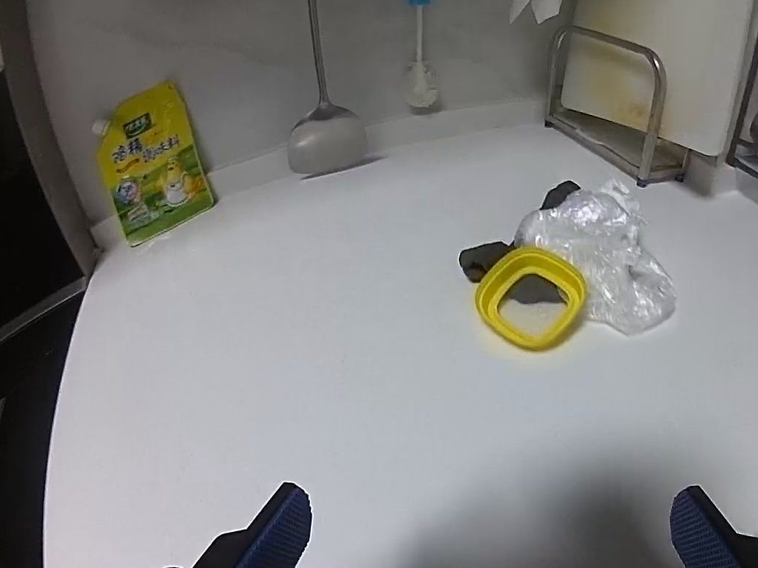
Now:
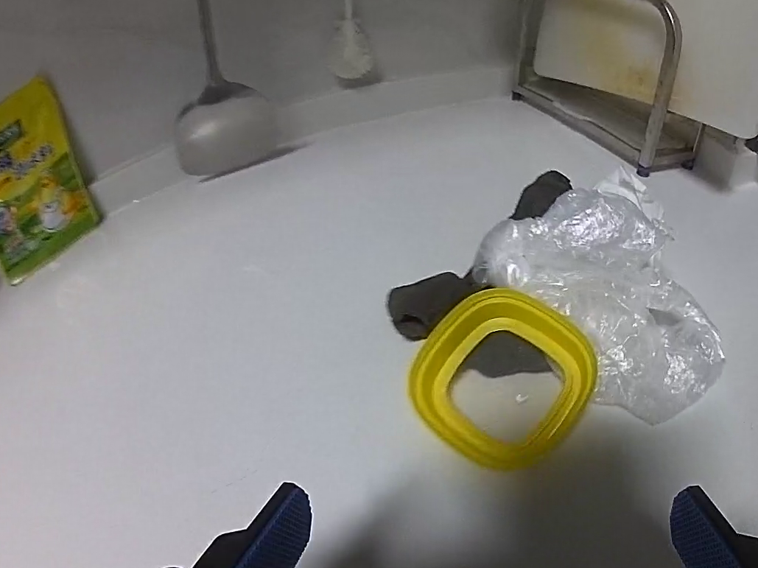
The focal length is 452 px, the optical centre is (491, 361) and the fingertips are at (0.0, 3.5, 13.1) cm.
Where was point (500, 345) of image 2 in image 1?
[530, 282]
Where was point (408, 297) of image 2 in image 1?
[472, 255]
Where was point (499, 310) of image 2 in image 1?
[530, 261]
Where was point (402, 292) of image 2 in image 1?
[468, 252]
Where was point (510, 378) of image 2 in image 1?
[536, 302]
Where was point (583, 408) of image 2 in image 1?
[581, 320]
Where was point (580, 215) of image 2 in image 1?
[580, 205]
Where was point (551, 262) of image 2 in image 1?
[562, 234]
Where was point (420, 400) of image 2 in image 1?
[481, 310]
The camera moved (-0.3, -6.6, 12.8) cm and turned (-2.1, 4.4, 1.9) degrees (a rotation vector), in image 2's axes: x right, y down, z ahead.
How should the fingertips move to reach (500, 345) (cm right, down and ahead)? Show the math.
In image 1: (530, 282)
Lens distortion: small
Corrected for the turn = (530, 282) rotated by (2.1, -4.4, -1.9) degrees = (492, 264)
Parallax in y = 264 − 345 = -81 px
Pixels from centre = 264 − 361 = -97 px
Depth = (focal length × move down − pixels from centre × move ahead) / parallax = (452 × (-6.6) − (-97) × 12.8) / (-81) = (-2983.2 − (-1241.6)) / (-81) = -1741.6 / (-81) = 21.5 cm
Right of the camera = (x − centre x) × depth / focal length = (500 − 491) × 21.5 / 452 = 0.4 cm
Down from the camera = (y − centre y) × depth / focal length = (345 − 361) × 21.5 / 452 = -0.8 cm
Offset = (right, down, depth) − fingertips = (0.4, -0.8, 21.5) − (0.0, 3.5, 13.1) = (0.4, -4.3, 8.4) cm
Would closing now pinch that exact spot? no
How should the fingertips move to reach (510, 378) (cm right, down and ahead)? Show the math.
In image 1: (536, 302)
Lens distortion: small
Corrected for the turn = (536, 302) rotated by (2.1, -4.4, -1.9) degrees = (499, 284)
Parallax in y = 284 − 378 = -94 px
Pixels from centre = 284 − 361 = -77 px
Depth = (focal length × move down − pixels from centre × move ahead) / parallax = (452 × (-6.6) − (-77) × 12.8) / (-94) = (-2983.2 − (-985.6)) / (-94) = -1997.6 / (-94) = 21.3 cm
Right of the camera = (x − centre x) × depth / focal length = (510 − 491) × 21.3 / 452 = 0.9 cm
Down from the camera = (y − centre y) × depth / focal length = (378 − 361) × 21.3 / 452 = 0.8 cm
Offset = (right, down, depth) − fingertips = (0.9, 0.8, 21.3) − (0.0, 3.5, 13.1) = (0.9, -2.7, 8.2) cm
Would closing now pinch that exact spot? no
